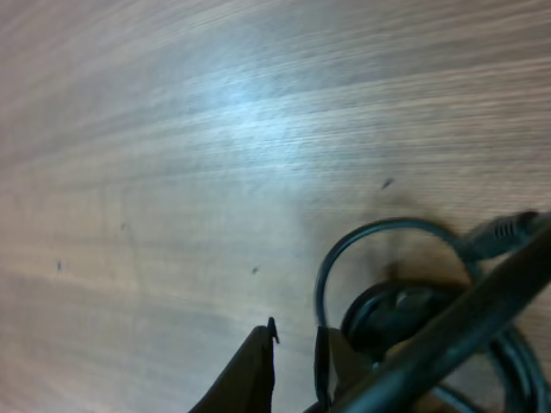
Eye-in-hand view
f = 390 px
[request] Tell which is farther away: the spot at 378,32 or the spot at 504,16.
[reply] the spot at 378,32
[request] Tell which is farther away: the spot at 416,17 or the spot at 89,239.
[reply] the spot at 89,239
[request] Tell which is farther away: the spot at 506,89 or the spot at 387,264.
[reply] the spot at 387,264
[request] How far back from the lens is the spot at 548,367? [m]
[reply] 0.175 m
